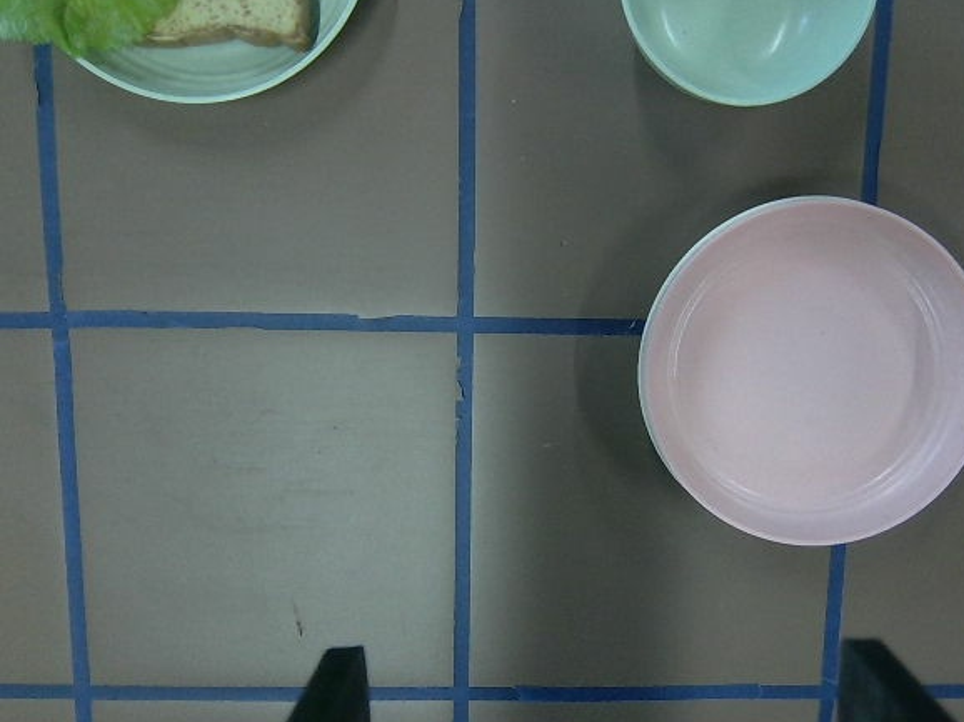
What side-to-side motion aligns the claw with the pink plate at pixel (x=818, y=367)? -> 0.157m right
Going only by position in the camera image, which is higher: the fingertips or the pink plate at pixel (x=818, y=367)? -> the pink plate at pixel (x=818, y=367)
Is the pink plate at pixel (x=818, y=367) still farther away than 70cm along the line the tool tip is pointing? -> no
